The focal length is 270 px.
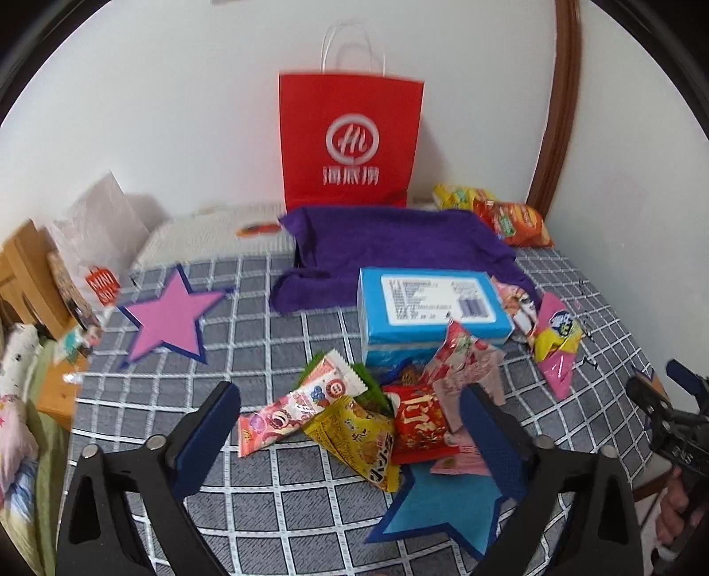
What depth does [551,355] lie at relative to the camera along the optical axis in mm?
250

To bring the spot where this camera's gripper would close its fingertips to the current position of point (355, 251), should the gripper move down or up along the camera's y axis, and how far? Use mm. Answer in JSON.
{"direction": "up", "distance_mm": 120}

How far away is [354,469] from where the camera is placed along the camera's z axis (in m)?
0.184

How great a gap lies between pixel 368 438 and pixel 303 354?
126mm

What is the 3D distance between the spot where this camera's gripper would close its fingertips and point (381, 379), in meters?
0.129

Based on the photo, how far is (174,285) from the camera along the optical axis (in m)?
0.335

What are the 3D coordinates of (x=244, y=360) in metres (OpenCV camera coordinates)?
(-0.109, 0.055, 0.264)

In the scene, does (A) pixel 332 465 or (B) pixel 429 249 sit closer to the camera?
(A) pixel 332 465

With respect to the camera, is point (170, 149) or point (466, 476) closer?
point (466, 476)

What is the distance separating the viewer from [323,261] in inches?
15.10

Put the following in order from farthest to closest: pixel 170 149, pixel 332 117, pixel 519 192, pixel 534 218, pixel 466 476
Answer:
pixel 519 192
pixel 534 218
pixel 170 149
pixel 332 117
pixel 466 476

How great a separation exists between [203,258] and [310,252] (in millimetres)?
174

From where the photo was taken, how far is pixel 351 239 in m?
0.429

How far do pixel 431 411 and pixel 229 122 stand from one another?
567mm

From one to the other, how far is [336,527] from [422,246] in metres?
0.403

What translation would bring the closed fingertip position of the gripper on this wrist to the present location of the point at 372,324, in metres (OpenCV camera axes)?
(0.020, -0.020, 0.108)

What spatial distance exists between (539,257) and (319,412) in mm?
521

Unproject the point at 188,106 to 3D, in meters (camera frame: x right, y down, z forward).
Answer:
(-0.308, -0.387, 0.344)

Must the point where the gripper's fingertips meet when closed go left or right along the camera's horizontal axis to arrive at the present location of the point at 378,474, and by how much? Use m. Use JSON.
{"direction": "right", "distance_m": 0.022}

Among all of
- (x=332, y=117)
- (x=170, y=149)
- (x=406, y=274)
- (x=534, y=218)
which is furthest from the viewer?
(x=534, y=218)

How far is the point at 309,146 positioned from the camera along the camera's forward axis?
0.373 meters

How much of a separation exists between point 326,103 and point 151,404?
0.449 m

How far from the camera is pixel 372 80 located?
0.302 meters

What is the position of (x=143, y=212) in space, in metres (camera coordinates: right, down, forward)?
(-0.472, -0.220, 0.464)

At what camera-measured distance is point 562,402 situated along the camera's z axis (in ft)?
0.762

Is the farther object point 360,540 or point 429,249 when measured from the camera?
point 429,249

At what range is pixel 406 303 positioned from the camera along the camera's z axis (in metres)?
0.255
